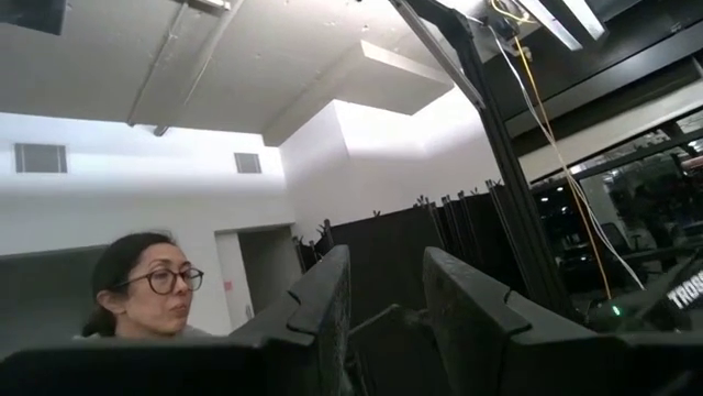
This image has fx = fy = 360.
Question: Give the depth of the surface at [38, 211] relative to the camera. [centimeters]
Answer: Approximately 247.2 cm

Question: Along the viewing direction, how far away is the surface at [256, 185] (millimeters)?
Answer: Approximately 3596 mm

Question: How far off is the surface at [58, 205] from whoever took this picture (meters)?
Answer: Approximately 2.553 m

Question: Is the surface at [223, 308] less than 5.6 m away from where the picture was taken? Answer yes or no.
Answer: Yes

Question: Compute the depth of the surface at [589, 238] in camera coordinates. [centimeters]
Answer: Approximately 319.7 cm

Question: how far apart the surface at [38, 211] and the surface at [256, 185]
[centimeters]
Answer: Approximately 167.0 cm

